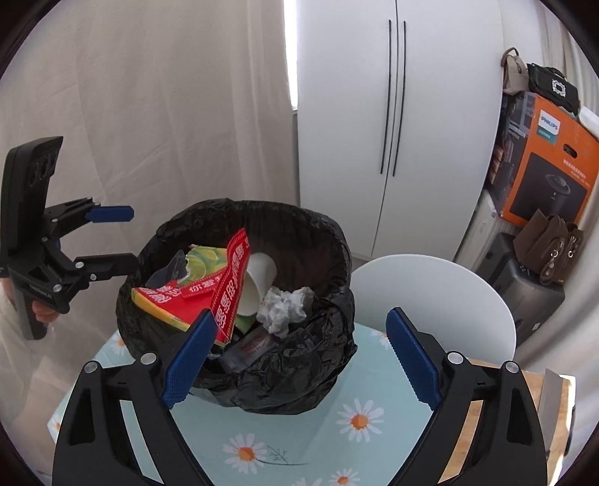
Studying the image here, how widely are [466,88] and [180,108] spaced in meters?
1.092

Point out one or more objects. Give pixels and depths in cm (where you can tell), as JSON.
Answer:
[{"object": "knife", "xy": [554, 396]}, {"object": "crumpled tissue", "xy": [285, 307], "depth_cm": 24.4}, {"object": "white paper cup", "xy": [258, 280], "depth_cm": 27.4}, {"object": "black bag", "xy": [322, 239], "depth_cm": 26.7}, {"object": "wooden cutting board", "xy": [463, 440]}]

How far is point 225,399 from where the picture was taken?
130 mm

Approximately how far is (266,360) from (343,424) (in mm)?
210

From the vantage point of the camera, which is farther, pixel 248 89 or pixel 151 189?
pixel 248 89

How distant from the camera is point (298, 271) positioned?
0.336 meters

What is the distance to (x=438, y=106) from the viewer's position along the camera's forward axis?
2.368 ft

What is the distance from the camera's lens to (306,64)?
0.868 m

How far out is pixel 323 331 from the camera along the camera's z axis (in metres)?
0.141

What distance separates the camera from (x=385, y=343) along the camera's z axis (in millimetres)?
326

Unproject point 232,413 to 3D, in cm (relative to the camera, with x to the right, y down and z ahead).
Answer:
(-9.2, 22.9, 25.0)

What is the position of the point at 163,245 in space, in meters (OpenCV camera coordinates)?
(-0.172, -0.004, 0.258)

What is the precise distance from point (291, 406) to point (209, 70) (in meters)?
0.840

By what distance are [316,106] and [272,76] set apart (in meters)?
0.287

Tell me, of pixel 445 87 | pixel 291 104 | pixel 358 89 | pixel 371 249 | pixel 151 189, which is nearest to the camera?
pixel 151 189

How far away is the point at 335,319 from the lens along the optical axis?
0.147 m

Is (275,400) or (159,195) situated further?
(159,195)

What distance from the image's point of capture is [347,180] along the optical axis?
3.892 feet
